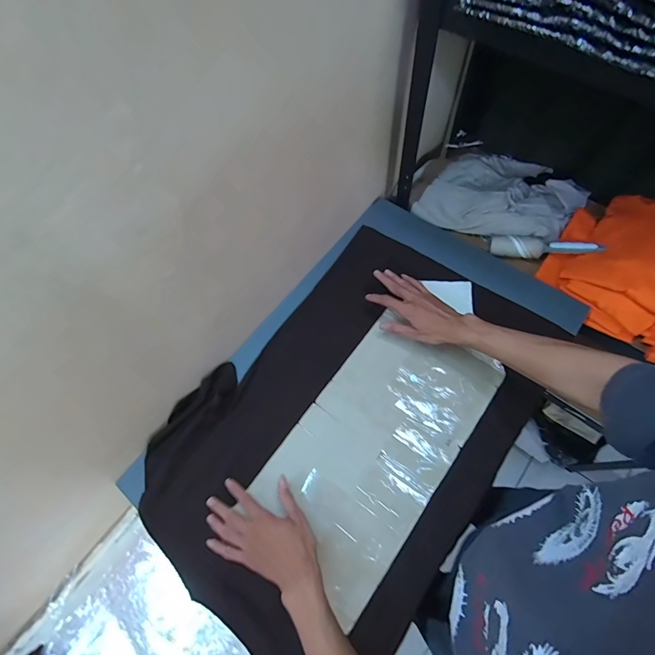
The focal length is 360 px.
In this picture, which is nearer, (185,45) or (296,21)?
(296,21)

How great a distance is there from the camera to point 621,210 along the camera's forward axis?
770 millimetres

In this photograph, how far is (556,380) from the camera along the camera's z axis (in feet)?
1.596

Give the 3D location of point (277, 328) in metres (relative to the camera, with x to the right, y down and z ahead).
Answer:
(-0.115, 0.003, 0.820)

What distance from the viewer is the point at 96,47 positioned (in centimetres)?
62.6

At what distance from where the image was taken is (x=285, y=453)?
63.9 cm

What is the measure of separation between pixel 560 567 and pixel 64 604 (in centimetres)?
86.6

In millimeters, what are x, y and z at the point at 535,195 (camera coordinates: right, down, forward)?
(500, -318, 859)

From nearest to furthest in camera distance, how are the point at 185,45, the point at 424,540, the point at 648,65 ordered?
1. the point at 648,65
2. the point at 185,45
3. the point at 424,540

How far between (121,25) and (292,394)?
2.511ft

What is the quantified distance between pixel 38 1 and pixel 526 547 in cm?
105.4

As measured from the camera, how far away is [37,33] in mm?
601

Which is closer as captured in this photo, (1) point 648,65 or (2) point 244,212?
(1) point 648,65

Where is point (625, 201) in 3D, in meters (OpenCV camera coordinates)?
(0.647, -0.273, 0.775)

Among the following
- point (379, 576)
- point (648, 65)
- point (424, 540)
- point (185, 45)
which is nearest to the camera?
point (648, 65)

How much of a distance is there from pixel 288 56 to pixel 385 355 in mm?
556

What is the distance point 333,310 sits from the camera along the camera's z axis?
848 mm

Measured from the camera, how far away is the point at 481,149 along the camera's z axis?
96.6 centimetres

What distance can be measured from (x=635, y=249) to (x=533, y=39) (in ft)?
1.674

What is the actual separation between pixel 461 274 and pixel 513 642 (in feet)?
1.998

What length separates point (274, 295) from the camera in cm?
84.4

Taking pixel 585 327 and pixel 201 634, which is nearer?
pixel 201 634

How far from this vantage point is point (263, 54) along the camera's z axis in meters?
0.618
